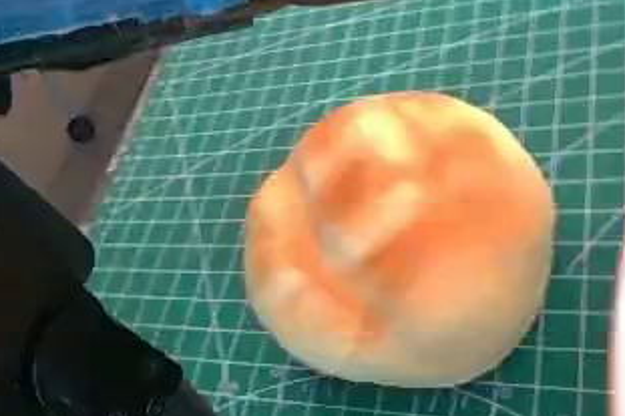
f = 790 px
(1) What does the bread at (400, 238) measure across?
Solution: 7.2 cm
